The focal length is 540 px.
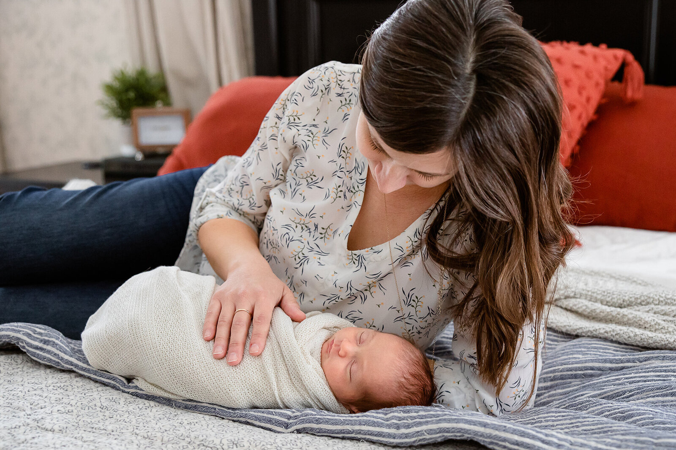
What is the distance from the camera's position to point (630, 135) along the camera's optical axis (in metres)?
1.64

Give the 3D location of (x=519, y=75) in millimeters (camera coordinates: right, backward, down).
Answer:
(233, -690, -192)

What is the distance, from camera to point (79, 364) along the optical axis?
93cm

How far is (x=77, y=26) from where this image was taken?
10.1 ft

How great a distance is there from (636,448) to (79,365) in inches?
33.6

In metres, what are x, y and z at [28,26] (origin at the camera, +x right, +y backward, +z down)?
(-1.82, -3.16, -1.17)

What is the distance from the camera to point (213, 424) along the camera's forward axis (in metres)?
0.79

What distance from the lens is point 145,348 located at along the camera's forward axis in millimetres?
872

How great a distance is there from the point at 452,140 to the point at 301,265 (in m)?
0.49

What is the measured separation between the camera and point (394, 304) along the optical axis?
1.05 m

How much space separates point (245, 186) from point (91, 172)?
5.82 feet

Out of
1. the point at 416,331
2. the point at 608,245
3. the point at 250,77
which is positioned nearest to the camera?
the point at 416,331

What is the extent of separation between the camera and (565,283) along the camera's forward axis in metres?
1.26

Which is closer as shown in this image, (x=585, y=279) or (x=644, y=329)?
(x=644, y=329)

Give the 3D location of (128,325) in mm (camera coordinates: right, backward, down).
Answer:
(-348, -891, 167)

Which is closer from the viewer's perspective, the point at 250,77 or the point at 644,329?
the point at 644,329

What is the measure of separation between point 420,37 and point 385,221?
0.43m

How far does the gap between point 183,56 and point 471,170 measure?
2.38 meters

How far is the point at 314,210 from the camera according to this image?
109cm

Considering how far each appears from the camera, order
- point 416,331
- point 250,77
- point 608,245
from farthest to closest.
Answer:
point 250,77 → point 608,245 → point 416,331

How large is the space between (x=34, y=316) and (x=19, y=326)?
0.16 metres

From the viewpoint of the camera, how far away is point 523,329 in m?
0.94

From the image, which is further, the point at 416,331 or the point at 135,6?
the point at 135,6
